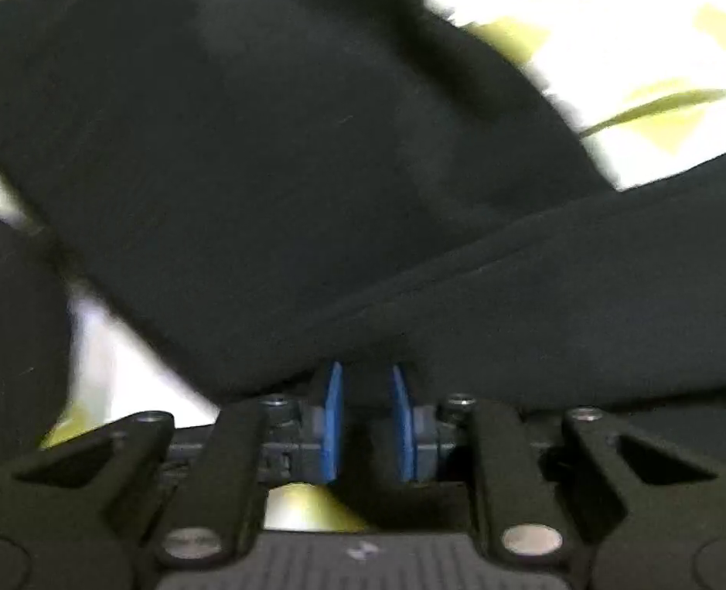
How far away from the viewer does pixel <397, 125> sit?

Roughly 214 mm.

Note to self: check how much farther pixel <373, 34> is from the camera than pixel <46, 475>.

Pixel <373, 34> is farther by 166 mm.

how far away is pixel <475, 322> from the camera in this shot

Looks like 165 mm.

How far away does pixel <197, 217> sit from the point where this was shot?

Maybe 210 mm.

